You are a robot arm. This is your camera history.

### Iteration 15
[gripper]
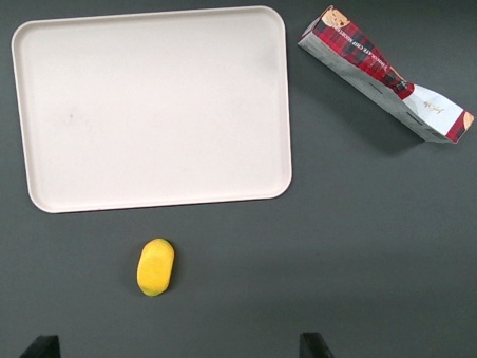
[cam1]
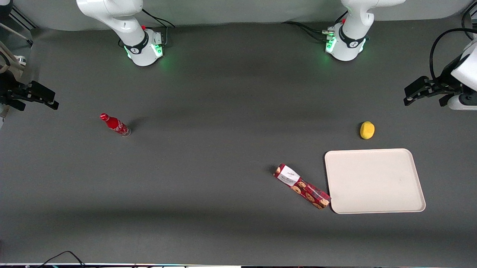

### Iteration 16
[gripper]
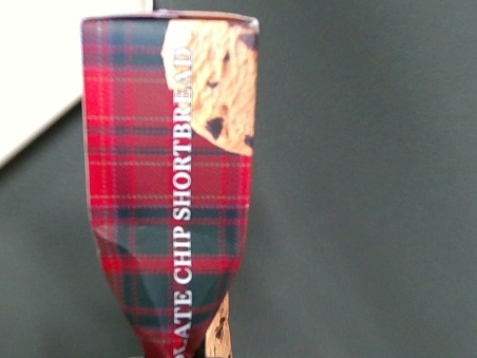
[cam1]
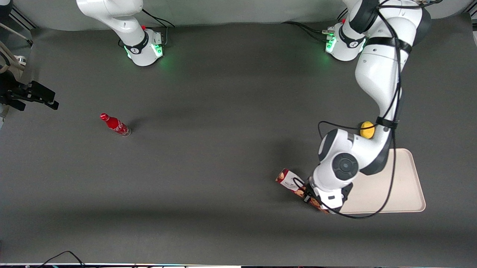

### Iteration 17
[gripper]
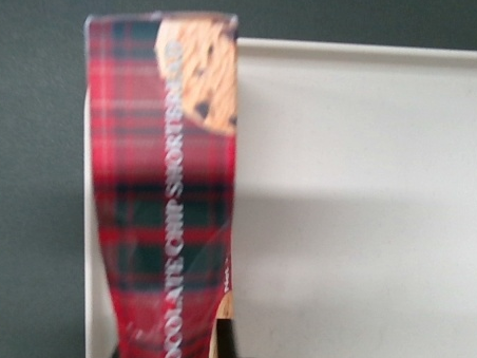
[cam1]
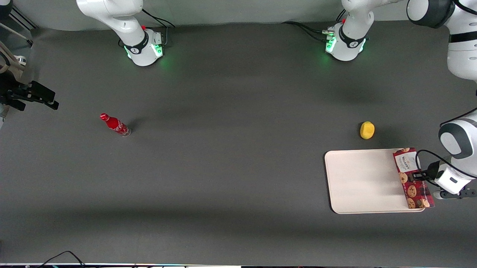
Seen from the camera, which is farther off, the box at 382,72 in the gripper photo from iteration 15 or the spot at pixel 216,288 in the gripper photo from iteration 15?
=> spot at pixel 216,288 in the gripper photo from iteration 15
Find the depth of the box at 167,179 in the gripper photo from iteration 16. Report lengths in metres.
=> 0.096
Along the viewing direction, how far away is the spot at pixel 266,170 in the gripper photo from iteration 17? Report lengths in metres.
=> 0.207
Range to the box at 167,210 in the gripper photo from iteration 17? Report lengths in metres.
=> 0.102
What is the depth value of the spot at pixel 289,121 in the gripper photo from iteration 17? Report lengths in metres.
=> 0.207
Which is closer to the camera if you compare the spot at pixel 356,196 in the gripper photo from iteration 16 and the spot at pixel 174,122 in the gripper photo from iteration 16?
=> spot at pixel 174,122 in the gripper photo from iteration 16
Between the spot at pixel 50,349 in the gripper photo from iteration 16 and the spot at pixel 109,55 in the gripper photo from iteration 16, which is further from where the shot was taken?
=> spot at pixel 50,349 in the gripper photo from iteration 16
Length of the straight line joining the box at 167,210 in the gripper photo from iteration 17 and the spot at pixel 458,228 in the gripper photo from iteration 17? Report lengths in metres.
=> 0.180
